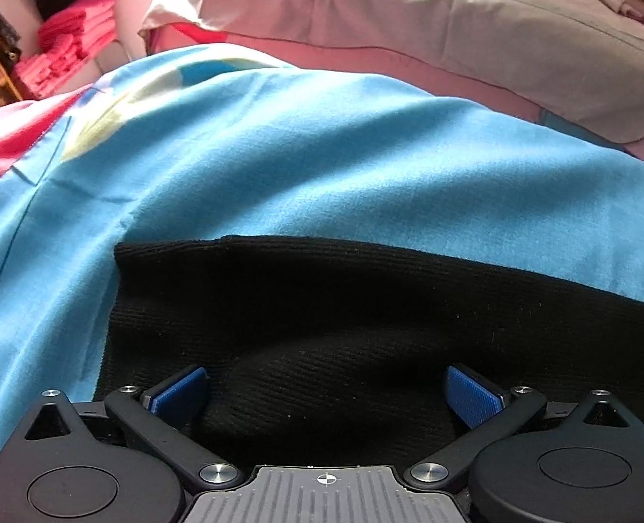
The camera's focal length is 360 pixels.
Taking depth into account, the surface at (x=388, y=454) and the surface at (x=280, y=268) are 8.9 cm apart.
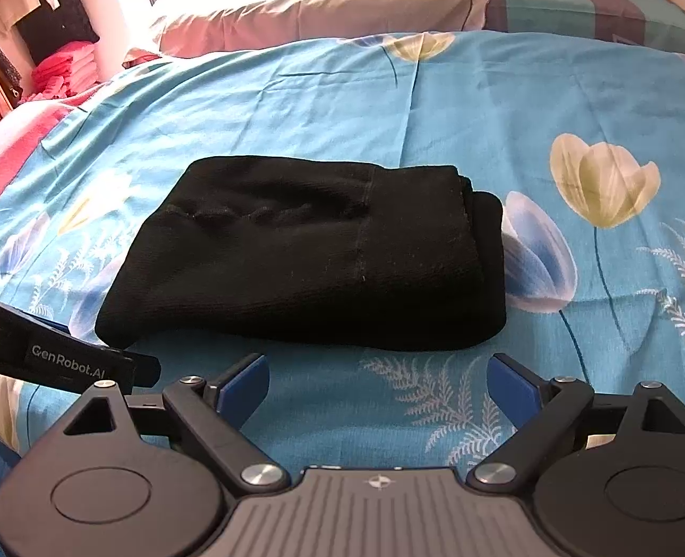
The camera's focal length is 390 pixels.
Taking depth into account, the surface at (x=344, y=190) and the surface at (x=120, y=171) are 40.2 cm apart.
